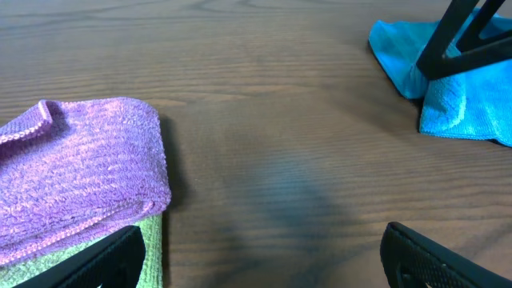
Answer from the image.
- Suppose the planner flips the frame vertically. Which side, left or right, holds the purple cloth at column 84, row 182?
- left
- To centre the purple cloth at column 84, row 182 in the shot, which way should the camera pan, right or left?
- left
